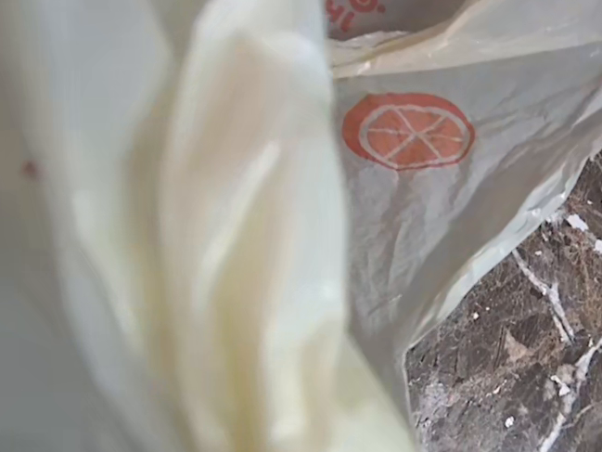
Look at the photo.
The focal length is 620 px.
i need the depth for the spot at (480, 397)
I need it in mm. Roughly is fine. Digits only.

287

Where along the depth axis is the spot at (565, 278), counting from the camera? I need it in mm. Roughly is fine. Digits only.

322

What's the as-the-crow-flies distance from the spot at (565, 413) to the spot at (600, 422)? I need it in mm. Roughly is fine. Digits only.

25

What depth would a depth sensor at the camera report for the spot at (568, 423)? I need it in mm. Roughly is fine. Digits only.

296

